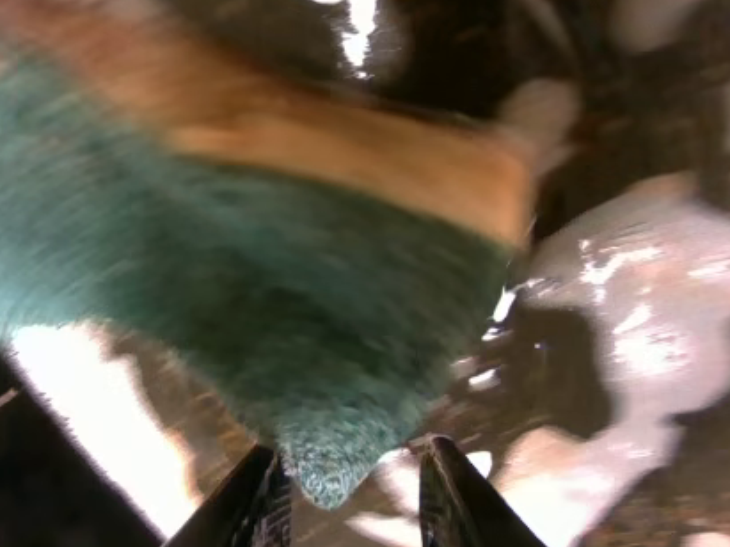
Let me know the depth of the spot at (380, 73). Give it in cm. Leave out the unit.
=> 8.3
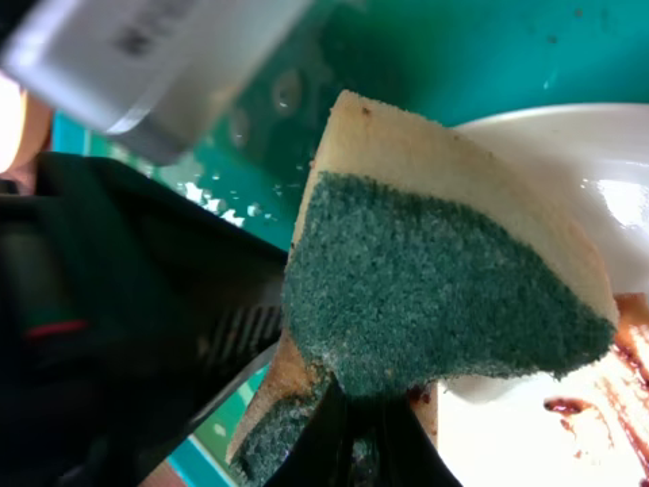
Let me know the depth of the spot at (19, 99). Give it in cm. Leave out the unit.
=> 29.6
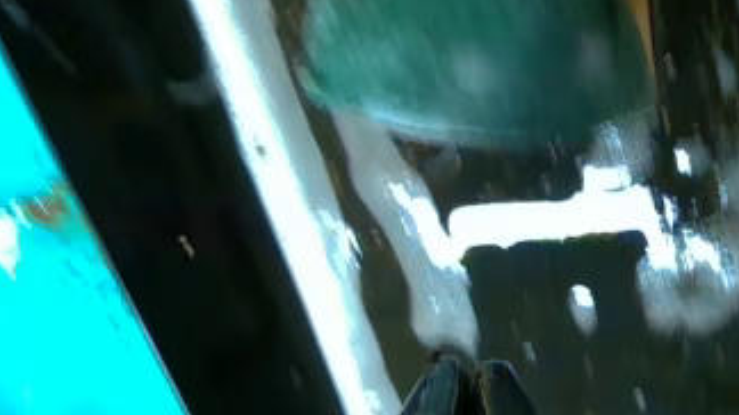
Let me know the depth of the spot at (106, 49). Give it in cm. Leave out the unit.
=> 15.4
